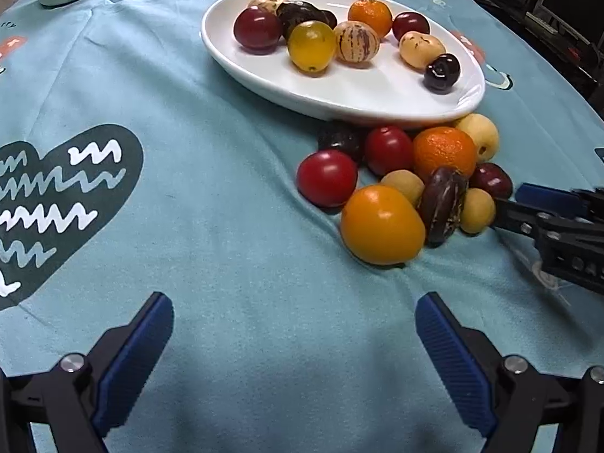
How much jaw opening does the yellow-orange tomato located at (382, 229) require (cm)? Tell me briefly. The yellow-orange tomato located at (382, 229) is roughly 3.7 cm across.
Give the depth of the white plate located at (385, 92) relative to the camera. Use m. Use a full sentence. Along the camera's viewing axis, the white plate located at (385, 92) is 0.255 m out.
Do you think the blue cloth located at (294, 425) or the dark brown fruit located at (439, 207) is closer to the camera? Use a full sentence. Between the blue cloth located at (294, 425) and the dark brown fruit located at (439, 207), the one more in the foreground is the blue cloth.
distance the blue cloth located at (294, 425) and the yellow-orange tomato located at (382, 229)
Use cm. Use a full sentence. As the crow flies, the blue cloth located at (294, 425) to the yellow-orange tomato located at (382, 229) is 9.4 cm.
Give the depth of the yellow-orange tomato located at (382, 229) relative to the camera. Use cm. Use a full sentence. Along the camera's viewing axis, the yellow-orange tomato located at (382, 229) is 14.7 cm out.
